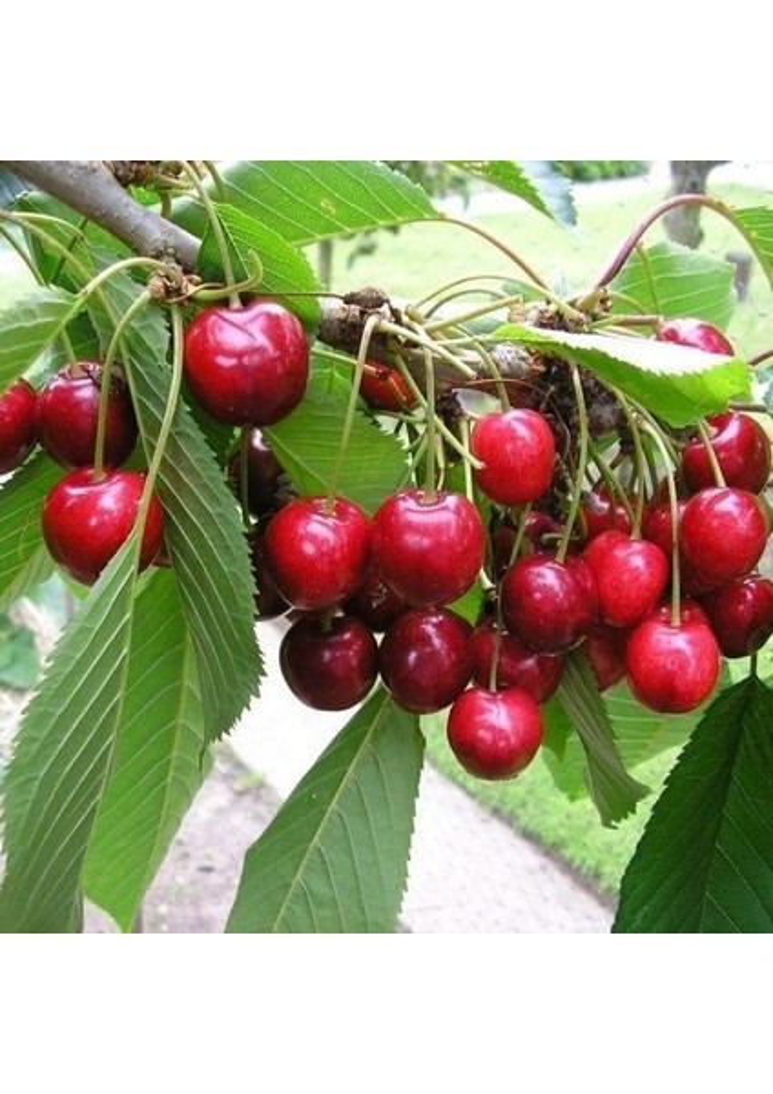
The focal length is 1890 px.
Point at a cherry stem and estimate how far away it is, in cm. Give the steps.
Pixel: (580, 465)
Edge pixels: (562, 560), (573, 361)
Span in the image = √((573 - 562)² + (560 - 361)²) = 199 px
Real span ≈ 3.9 cm
Depth = focal length × real span / span in the image = 1890 × 3.9 / 199 = 37.0 cm
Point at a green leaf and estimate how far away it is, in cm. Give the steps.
Pixel: (150, 757)
Edge pixels: (121, 925), (172, 575)
Span in the image = √((172 - 121)² + (925 - 575)²) = 354 px
Real span ≈ 7.7 cm
Depth = focal length × real span / span in the image = 1890 × 7.7 / 354 = 41.1 cm
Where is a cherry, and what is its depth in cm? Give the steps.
Pixel: (247, 361)
Edge pixels: (186, 332), (305, 389)
Span in the image = √((305 - 186)² + (389 - 332)²) = 132 px
Real span ≈ 2.4 cm
Depth = focal length × real span / span in the image = 1890 × 2.4 / 132 = 34.4 cm
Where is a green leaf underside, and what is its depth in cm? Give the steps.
Pixel: (195, 524)
Edge pixels: (126, 279), (239, 713)
Span in the image = √((239 - 126)² + (713 - 279)²) = 448 px
Real span ≈ 8.3 cm
Depth = focal length × real span / span in the image = 1890 × 8.3 / 448 = 35.0 cm
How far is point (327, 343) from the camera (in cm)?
37.7
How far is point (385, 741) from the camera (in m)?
0.42
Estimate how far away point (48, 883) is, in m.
0.34
